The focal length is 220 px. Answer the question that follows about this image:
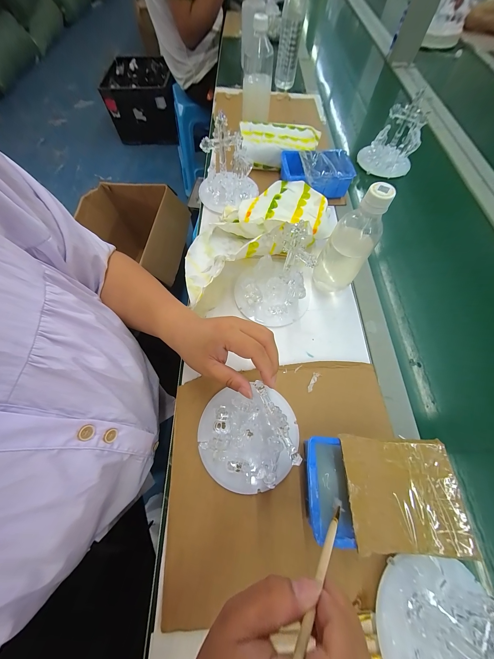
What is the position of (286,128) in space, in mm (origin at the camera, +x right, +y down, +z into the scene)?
(93, -468, 520)

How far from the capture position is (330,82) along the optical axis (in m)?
1.222

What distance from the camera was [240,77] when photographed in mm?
788

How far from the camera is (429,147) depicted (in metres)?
0.523

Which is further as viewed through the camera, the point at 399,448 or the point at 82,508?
the point at 399,448

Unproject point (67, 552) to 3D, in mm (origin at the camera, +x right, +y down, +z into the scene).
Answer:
(-148, 184, 184)

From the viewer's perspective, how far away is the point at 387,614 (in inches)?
9.18

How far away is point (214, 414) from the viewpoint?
0.298m

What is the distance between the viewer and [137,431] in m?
0.251

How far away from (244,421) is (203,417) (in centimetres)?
5.8

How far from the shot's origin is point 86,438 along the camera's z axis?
7.90 inches

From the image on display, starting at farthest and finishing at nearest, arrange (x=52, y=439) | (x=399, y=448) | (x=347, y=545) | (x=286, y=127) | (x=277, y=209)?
(x=286, y=127), (x=277, y=209), (x=399, y=448), (x=347, y=545), (x=52, y=439)

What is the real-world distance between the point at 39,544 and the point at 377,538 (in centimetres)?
28.6

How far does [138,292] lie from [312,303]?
278 millimetres

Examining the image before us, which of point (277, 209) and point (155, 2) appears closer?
point (277, 209)

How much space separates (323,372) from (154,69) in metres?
2.857

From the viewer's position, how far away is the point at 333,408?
31.8 cm

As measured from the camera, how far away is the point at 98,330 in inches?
8.93

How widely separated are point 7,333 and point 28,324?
1.4 cm

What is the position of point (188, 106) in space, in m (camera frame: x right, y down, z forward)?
(-0.337, -1.275, 1.274)

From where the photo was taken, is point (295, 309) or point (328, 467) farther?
point (295, 309)

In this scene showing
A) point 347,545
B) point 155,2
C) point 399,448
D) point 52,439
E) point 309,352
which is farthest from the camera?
point 155,2

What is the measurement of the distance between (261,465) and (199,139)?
177.2cm
